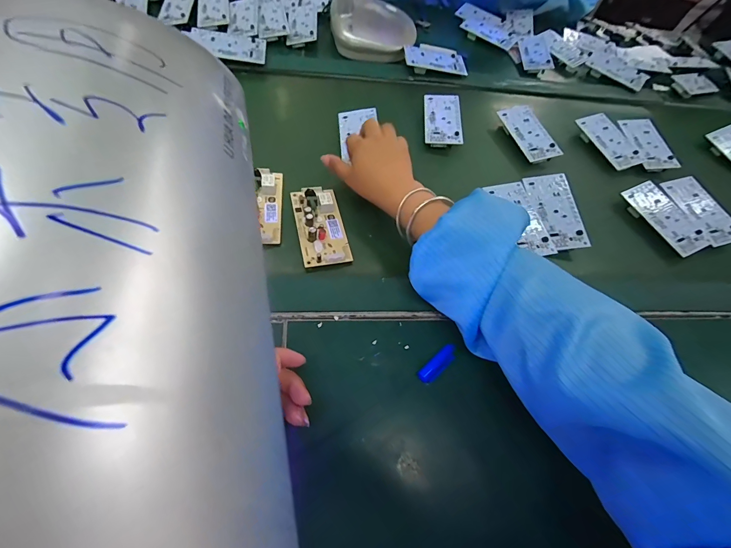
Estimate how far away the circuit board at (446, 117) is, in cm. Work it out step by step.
Edge pixels: (443, 94), (443, 147)
True span ≈ 8.2 cm
Apparent span = 147 − 94 = 53 px
Focal length ≈ 330 px
Depth = focal length × true span / apparent span = 330 × 8.2 / 53 = 51.1 cm
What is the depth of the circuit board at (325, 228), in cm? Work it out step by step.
Edge pixels: (313, 187), (329, 265)
True span ≈ 9.6 cm
Apparent span = √((329 − 313)² + (265 − 187)²) = 80 px
Depth = focal length × true span / apparent span = 330 × 9.6 / 80 = 39.6 cm
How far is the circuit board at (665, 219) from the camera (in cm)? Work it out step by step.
Edge pixels: (633, 187), (699, 250)
True span ≈ 13.0 cm
Apparent span = √((699 − 633)² + (250 − 187)²) = 91 px
Depth = focal length × true span / apparent span = 330 × 13.0 / 91 = 47.1 cm
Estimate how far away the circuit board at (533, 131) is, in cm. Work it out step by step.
Edge pixels: (509, 107), (547, 160)
True span ≈ 10.2 cm
Apparent span = √((547 − 509)² + (160 − 107)²) = 65 px
Depth = focal length × true span / apparent span = 330 × 10.2 / 65 = 51.8 cm
